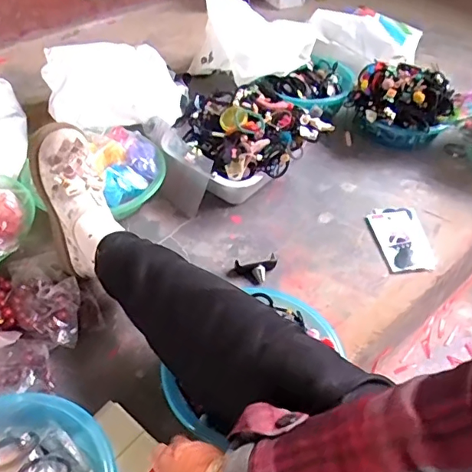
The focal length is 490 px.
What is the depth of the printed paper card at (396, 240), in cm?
85.8
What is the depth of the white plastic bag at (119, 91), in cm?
103.8
